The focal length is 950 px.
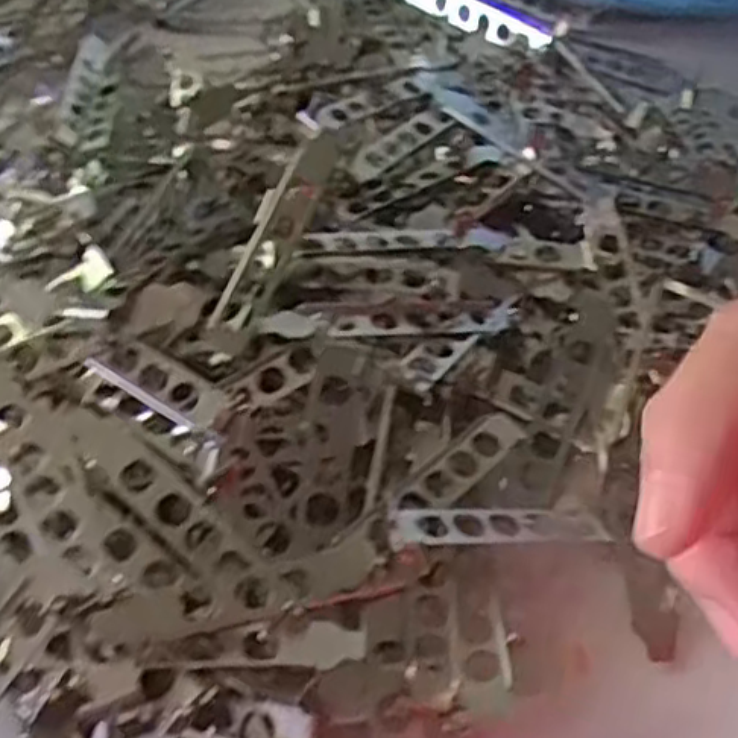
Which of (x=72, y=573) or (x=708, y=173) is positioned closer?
(x=72, y=573)

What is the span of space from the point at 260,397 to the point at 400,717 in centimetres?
13.4

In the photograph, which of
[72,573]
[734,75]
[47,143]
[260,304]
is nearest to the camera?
[72,573]

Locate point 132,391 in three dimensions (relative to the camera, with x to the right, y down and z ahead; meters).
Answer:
(-0.092, 0.009, 0.375)

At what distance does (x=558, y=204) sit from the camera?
0.496 m

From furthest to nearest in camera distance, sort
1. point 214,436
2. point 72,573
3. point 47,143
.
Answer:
point 47,143
point 214,436
point 72,573

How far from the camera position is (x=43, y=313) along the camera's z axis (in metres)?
0.397

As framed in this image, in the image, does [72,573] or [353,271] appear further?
[353,271]

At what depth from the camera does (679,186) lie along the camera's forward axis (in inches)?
20.26

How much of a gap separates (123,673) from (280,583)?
5.9 cm

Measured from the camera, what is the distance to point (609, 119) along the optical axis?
55.6 cm

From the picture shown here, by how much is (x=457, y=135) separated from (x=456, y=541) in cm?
25.9

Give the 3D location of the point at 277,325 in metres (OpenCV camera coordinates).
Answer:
(-0.039, -0.018, 0.402)

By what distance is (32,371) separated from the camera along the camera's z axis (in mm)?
382

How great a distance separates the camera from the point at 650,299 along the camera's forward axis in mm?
455

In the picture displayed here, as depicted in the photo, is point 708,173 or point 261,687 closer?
point 261,687

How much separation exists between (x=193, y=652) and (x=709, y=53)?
51.7 centimetres

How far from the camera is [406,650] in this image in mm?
349

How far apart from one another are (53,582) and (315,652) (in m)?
0.091

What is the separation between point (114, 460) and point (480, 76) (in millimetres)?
364

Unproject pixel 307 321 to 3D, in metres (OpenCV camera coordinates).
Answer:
(-0.025, -0.020, 0.396)

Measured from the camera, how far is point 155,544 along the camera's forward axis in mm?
353

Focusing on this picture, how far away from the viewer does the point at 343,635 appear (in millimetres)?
336
